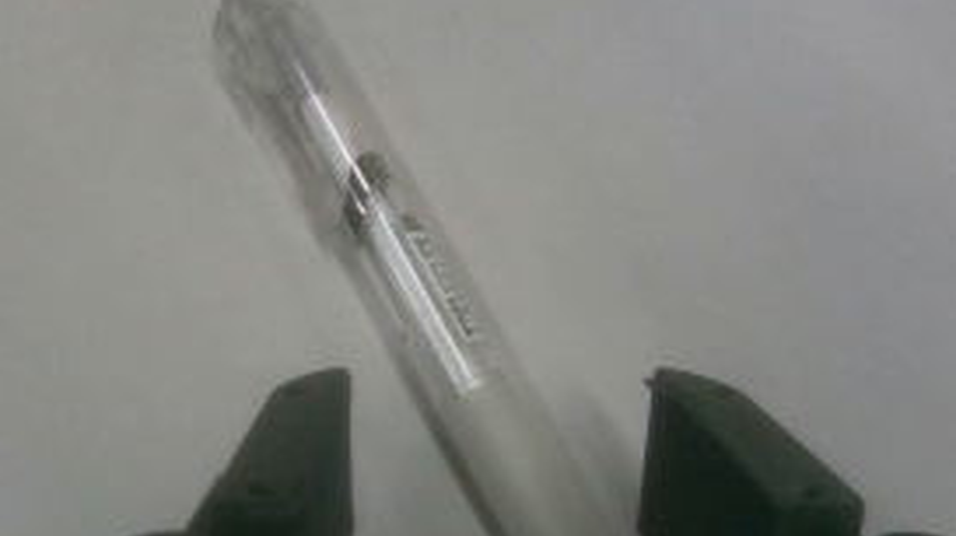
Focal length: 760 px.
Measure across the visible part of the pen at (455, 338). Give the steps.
Physical size ≈ 1.5 cm
Edges: (408, 367), (489, 319)
Size in pixels = √((489 − 408)² + (367 − 319)²) = 94 px
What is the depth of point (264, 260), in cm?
13.0
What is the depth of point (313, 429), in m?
0.082
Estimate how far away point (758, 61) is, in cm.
13.7
